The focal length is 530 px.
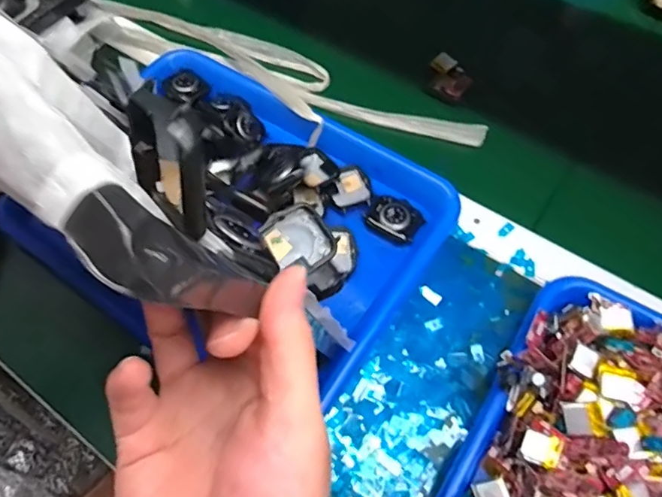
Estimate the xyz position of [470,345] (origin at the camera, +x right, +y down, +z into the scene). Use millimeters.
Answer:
(105, 74, 412)

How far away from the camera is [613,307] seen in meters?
0.387

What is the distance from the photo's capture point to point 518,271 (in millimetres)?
439

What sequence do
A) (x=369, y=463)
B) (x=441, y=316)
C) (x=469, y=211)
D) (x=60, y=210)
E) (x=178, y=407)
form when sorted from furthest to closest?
(x=469, y=211) → (x=441, y=316) → (x=369, y=463) → (x=178, y=407) → (x=60, y=210)

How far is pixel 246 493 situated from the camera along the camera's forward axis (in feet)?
0.545

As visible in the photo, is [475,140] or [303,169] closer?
[303,169]

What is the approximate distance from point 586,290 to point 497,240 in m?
0.081

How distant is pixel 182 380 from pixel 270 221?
109mm

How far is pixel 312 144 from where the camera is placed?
1.567ft

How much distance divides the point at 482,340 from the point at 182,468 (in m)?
0.282

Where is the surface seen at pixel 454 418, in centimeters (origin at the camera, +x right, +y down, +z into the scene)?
(8.7, 12.0, 38.4)

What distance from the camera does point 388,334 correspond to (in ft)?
1.355

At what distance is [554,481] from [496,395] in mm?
67

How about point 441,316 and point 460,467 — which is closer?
point 460,467

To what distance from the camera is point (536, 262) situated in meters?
0.442

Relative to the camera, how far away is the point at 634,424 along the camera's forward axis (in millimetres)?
322

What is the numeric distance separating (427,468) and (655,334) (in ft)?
0.582

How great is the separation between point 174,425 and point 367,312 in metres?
0.229

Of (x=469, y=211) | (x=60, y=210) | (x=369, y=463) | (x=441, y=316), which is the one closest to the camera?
(x=60, y=210)

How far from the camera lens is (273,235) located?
303 mm

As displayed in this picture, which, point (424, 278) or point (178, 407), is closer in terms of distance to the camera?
point (178, 407)

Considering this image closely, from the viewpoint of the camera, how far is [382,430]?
0.381 metres

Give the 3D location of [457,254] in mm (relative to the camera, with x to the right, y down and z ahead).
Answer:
(105, 5, 447)
